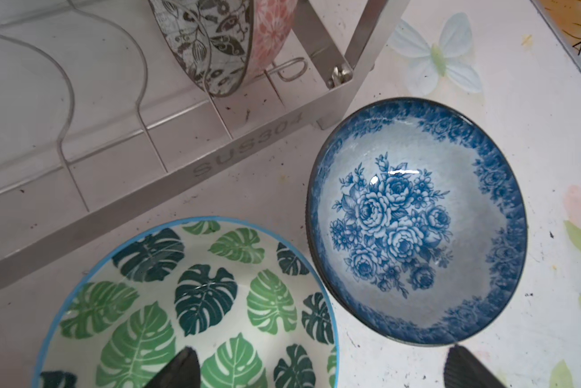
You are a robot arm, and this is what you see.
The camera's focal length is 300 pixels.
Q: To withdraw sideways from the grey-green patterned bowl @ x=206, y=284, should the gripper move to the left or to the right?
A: Right.
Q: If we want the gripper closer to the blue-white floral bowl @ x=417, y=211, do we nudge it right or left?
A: Right.
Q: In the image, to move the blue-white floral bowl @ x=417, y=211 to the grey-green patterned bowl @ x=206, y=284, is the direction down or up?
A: Down.
